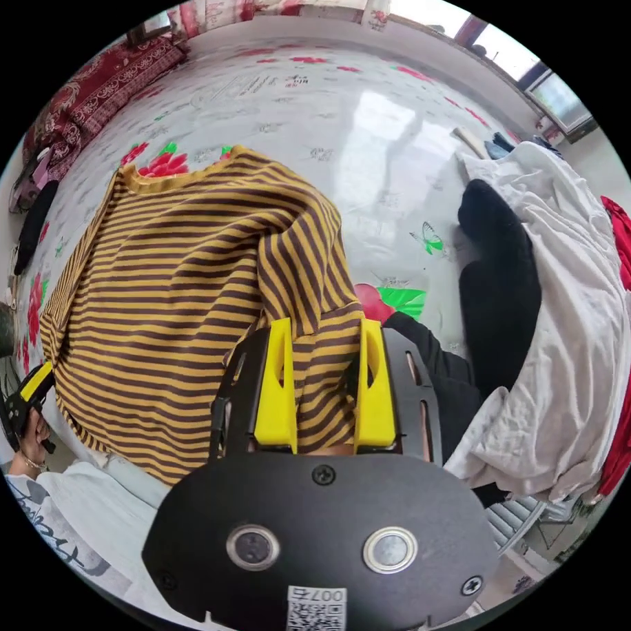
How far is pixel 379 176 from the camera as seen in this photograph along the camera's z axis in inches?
8.50

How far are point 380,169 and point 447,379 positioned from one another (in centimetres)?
27.4

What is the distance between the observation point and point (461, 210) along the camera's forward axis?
19.9 centimetres

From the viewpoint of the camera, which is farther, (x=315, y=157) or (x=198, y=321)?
(x=315, y=157)

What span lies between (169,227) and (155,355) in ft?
0.45

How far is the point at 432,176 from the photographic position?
0.23 m

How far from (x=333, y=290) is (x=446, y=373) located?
13.2cm

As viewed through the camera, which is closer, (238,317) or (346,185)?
(238,317)

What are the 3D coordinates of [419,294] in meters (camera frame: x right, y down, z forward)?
(0.114, -0.024, 0.194)

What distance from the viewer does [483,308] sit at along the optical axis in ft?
0.55

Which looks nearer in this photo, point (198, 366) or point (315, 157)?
point (198, 366)

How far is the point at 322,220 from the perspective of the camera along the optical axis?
0.15 metres

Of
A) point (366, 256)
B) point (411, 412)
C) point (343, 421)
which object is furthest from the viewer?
point (366, 256)

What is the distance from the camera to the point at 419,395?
0.219 ft

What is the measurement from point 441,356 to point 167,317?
26.3 centimetres

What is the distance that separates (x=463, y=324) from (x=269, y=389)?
0.23 meters

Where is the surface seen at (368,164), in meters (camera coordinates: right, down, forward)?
(0.073, -0.214, 0.218)

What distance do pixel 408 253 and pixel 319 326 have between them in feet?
0.46

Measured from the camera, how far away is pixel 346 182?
0.688ft

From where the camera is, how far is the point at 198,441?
134 millimetres

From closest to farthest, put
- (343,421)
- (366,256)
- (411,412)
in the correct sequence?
1. (411,412)
2. (343,421)
3. (366,256)

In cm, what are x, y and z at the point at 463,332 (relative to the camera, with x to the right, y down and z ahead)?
(18.0, 1.8, 19.2)

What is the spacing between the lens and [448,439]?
114mm
